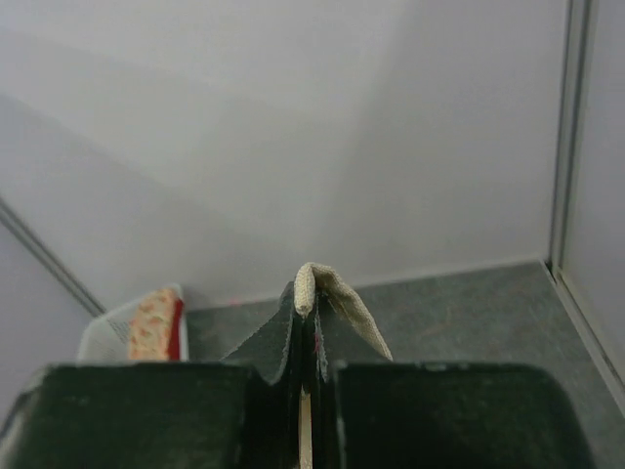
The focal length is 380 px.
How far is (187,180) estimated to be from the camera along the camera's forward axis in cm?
80.9

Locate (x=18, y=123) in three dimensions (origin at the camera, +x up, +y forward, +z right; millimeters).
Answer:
(226, 765, -593)

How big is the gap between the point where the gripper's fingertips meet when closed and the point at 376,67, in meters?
0.58

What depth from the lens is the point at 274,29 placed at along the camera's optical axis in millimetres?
609

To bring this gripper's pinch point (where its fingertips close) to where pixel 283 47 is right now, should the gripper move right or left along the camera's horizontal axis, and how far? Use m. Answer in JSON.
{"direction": "left", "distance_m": 0.043}

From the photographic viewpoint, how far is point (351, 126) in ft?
2.29

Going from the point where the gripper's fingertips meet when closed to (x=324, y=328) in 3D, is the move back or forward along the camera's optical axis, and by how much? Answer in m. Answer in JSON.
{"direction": "back", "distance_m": 0.054}

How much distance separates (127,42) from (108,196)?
0.35m

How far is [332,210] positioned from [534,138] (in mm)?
399

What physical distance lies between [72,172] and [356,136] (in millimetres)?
618

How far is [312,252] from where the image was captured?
0.90 meters

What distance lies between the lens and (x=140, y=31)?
63.1 centimetres

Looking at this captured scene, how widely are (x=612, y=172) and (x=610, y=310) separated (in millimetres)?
238

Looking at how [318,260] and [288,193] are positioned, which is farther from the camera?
[318,260]

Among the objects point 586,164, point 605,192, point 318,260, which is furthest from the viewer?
point 318,260

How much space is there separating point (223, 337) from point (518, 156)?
75.3 cm

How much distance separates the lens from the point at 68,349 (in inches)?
39.44

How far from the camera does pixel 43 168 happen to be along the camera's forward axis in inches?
32.59

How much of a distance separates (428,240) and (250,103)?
0.47 meters

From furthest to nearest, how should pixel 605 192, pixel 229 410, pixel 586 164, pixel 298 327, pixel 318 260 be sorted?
pixel 318 260, pixel 586 164, pixel 605 192, pixel 298 327, pixel 229 410

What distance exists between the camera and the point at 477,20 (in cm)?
57.0

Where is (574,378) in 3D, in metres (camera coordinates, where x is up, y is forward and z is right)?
(-0.234, 0.617, 0.432)

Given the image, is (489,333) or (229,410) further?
(489,333)

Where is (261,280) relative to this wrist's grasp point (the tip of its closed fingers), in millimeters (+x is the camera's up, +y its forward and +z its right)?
(-95, 825, -124)

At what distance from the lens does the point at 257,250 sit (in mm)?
912

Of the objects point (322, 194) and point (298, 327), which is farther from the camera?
point (322, 194)

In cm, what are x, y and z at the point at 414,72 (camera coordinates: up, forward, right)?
(26.9, 62.7, 17.2)
